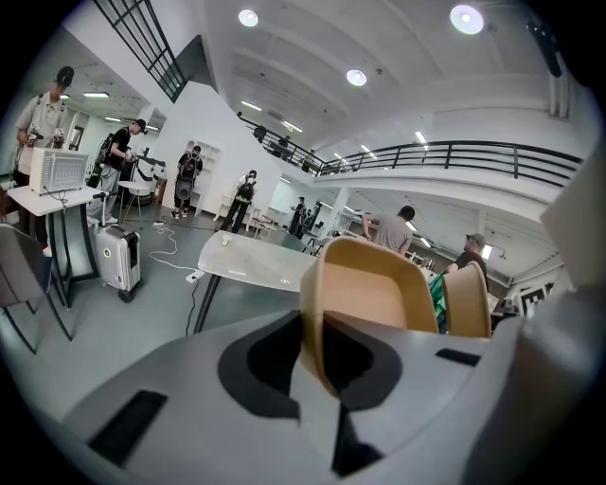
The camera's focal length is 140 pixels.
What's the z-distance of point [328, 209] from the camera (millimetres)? Point [328, 209] is at a depth of 6769 millimetres.
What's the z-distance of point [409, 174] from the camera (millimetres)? Point [409, 174] is at a depth of 2258 millimetres.
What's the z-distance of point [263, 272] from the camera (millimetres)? Point [263, 272] is at a depth of 769 millimetres.
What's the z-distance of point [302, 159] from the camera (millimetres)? Point [302, 159] is at a depth of 5584 millimetres.
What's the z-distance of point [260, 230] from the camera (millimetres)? Point [260, 230] is at a depth of 4214 millimetres.
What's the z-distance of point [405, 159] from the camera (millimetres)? Point [405, 159] is at a depth of 2719 millimetres.
